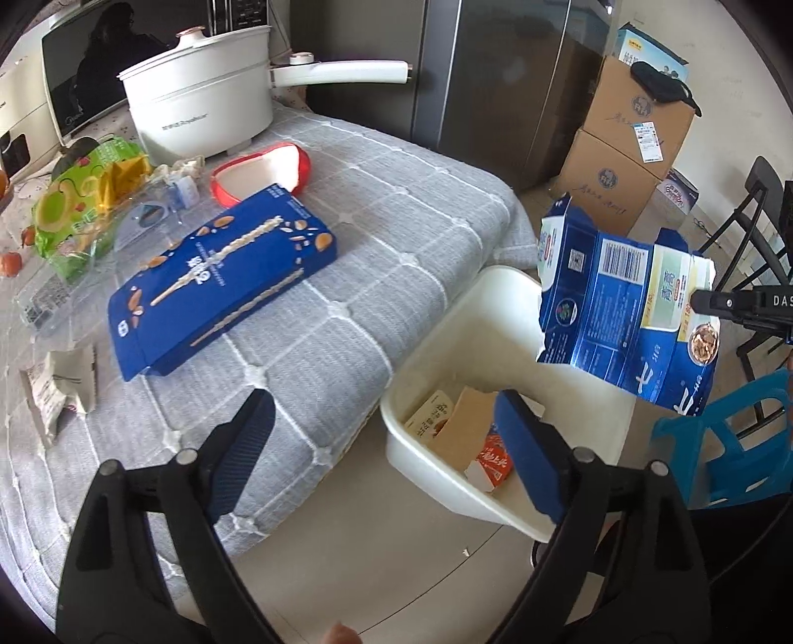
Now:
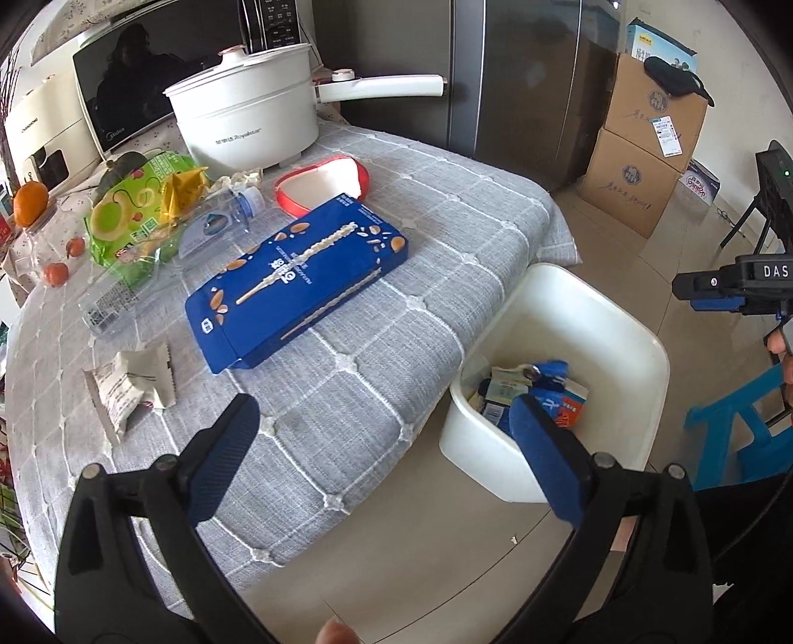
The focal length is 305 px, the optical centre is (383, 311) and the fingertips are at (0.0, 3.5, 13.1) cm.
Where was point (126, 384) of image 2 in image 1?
[52, 387]
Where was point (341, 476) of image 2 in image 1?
[249, 500]
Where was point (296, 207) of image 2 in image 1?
[228, 198]
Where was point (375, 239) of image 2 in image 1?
[299, 235]
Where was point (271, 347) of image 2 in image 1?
[183, 353]
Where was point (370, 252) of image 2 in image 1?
[292, 251]
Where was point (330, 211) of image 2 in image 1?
[257, 203]
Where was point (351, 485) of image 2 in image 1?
[262, 509]
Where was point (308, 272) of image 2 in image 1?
[222, 272]
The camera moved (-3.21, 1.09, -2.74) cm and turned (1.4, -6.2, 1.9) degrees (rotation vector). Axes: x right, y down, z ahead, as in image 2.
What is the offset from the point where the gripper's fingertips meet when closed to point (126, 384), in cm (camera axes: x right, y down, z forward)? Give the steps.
Match in image 1: (52, 387)
Lens distortion: too large to triangulate
Depth by eye ≈ 16.3 cm
Right of the camera ≈ -19.4 cm
Down from the camera ≈ 5.5 cm
From the fingertips = (right, down, depth) - fingertips = (-19.4, 5.5, 16.3) - (0.0, 3.5, 13.1) = (-19.4, 2.0, 3.2) cm
Between the fingers? no
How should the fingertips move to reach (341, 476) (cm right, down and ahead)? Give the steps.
Match in image 1: (249, 500)
Lens distortion: too large to triangulate
Depth by eye ≈ 17.4 cm
Right of the camera ≈ -2.7 cm
Down from the camera ≈ 10.6 cm
From the fingertips = (right, down, depth) - fingertips = (-2.7, 10.6, 17.4) - (0.0, 3.5, 13.1) = (-2.7, 7.1, 4.3) cm
Between the fingers? no
